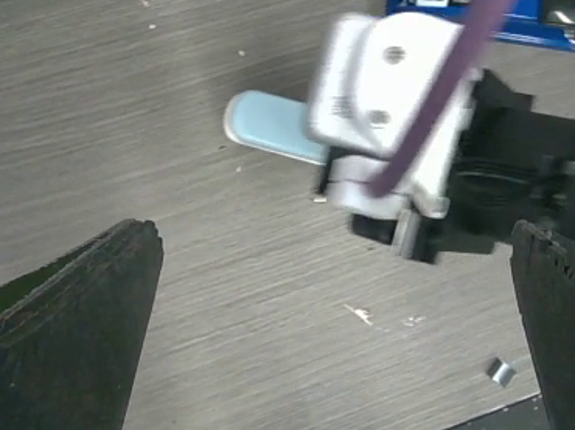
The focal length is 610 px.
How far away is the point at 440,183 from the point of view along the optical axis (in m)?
0.214

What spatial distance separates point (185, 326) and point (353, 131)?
259mm

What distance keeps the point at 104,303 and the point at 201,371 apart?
0.989ft

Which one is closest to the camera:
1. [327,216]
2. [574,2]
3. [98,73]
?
[574,2]

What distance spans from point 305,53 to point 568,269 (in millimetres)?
296

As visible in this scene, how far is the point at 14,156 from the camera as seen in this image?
1.238ft

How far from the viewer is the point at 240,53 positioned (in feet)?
1.237

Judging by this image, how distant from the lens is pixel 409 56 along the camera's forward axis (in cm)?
17.3

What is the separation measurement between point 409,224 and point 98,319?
0.134 meters

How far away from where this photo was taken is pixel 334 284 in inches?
16.03

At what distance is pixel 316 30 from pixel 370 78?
220mm

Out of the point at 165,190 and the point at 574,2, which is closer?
the point at 574,2

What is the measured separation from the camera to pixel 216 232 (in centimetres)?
39.5

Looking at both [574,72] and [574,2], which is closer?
[574,2]

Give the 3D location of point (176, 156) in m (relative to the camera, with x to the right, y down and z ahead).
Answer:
(-0.068, -0.037, 0.385)

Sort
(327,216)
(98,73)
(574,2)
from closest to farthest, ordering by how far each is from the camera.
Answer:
(574,2), (98,73), (327,216)

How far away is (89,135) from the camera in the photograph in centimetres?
37.9

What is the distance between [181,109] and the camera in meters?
0.380

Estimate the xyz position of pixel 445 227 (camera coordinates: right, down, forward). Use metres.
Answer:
(0.060, 0.005, 0.229)

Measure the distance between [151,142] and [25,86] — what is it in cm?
7.9

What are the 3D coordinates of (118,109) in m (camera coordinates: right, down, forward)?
(-0.102, -0.065, 0.377)

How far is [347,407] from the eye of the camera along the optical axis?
0.422 m

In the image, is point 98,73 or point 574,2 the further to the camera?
point 98,73
